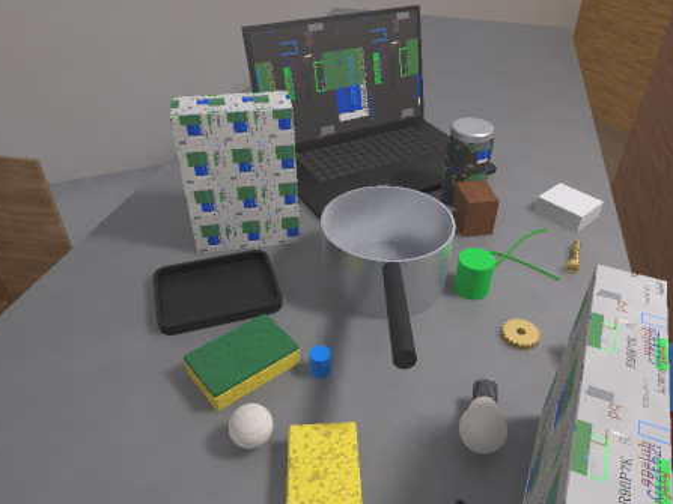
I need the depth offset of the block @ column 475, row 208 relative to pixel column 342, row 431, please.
It's 26.8 cm deeper.
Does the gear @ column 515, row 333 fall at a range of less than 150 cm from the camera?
Yes
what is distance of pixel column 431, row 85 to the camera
132.5 cm, roughly.
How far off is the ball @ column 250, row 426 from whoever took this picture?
Close to 51.5 cm.
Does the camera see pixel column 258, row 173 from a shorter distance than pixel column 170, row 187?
Yes
